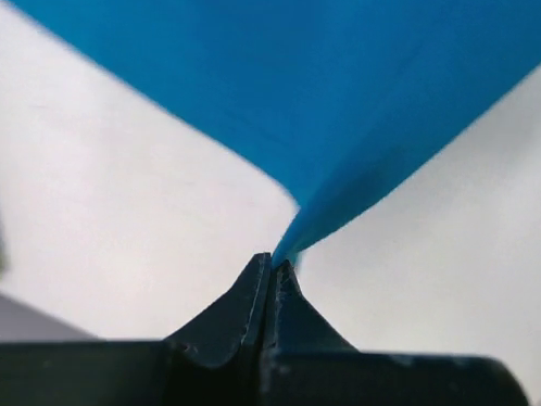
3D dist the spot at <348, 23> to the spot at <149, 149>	147 millimeters
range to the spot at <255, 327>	86 millimeters
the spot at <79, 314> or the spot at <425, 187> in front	the spot at <425, 187>
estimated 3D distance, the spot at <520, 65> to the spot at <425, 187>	76 millimeters
